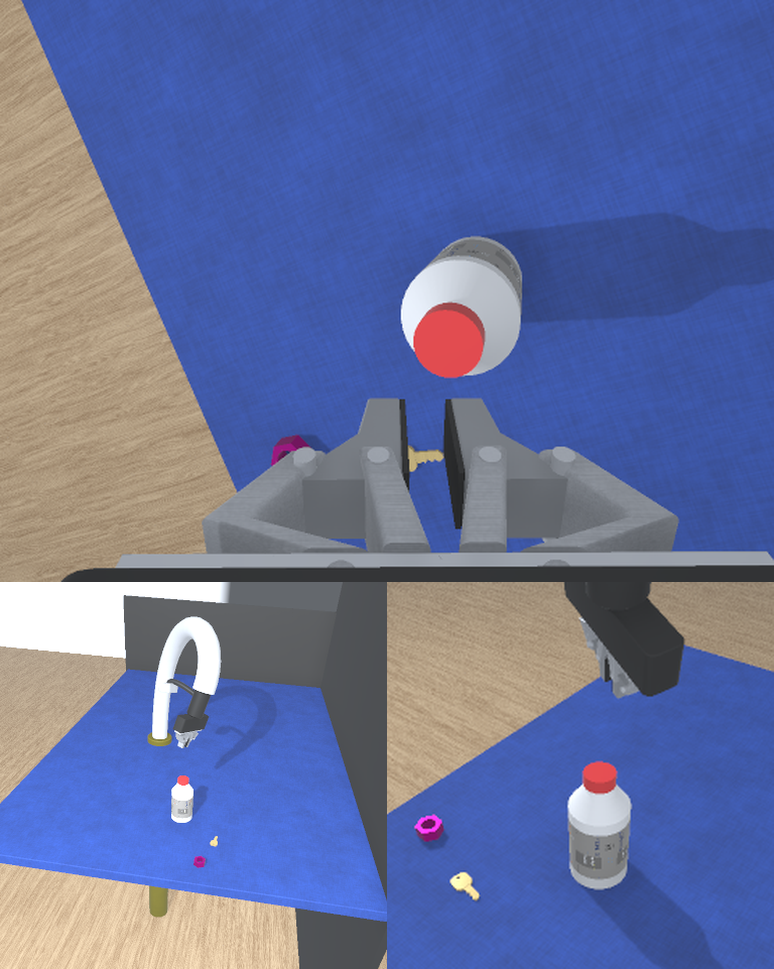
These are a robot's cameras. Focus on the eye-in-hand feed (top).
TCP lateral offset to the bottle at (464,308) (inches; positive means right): 1.0
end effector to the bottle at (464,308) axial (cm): 9.4
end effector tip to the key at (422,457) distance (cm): 26.0
